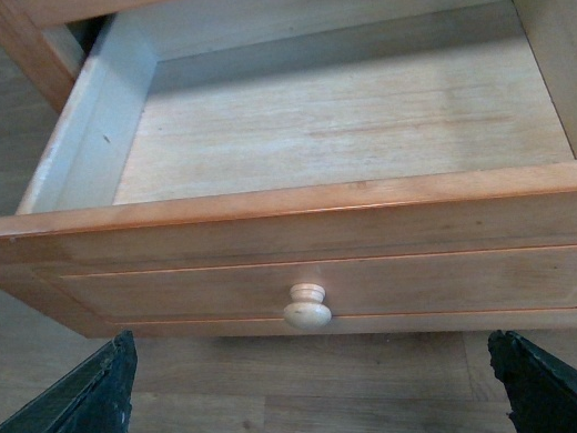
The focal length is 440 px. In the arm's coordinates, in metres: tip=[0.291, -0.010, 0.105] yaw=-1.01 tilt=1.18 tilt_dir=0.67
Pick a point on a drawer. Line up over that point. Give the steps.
Drawer: at (362, 268)
Where the gripper would land: below the picture
Offset right in the picture ≈ 0.012 m
Offset up in the picture ≈ 0.072 m
Picture right, in the arm's axes = (cos(yaw), sin(yaw)) = (cos(-1.01), sin(-1.01)) = (0.532, -0.847)
Picture up, in the arm's axes = (-sin(yaw), cos(yaw)) = (0.847, 0.532)
Move = offset right * picture right + offset up * picture up = 0.012 * (0.532, -0.847) + 0.072 * (0.847, 0.532) = (0.067, 0.028) m
New position = tip + move = (0.291, -0.010) + (0.067, 0.028) = (0.358, 0.018) m
Length of the move = sqrt(0.067^2 + 0.028^2) = 0.073 m
Lined up to begin with (within 0.02 m)? 0.073 >= 0.02, so no
